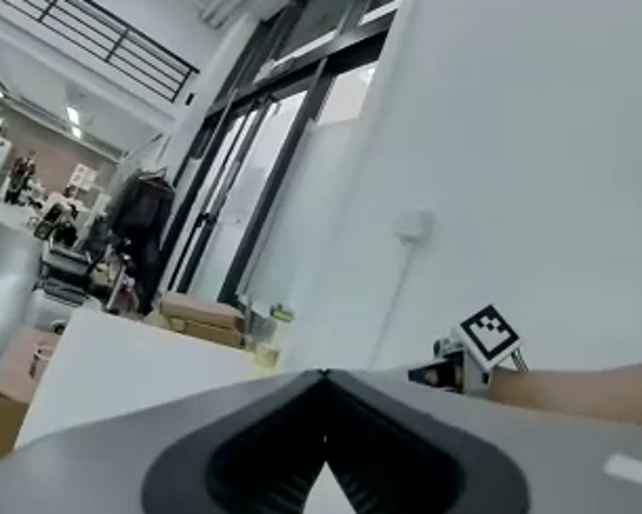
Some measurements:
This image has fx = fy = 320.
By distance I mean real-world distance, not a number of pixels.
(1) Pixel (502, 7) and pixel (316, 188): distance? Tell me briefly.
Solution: From pixel (502, 7) to pixel (316, 188) it is 4.2 feet.
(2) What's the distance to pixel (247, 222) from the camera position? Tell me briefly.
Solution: The camera is separated from pixel (247, 222) by 7.4 feet.
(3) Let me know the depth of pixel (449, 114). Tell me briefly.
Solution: The distance between the lens and pixel (449, 114) is 2.8 feet.
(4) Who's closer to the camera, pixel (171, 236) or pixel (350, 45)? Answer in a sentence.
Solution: In this photo, of pixel (171, 236) and pixel (350, 45), the one closer to the camera is pixel (350, 45).
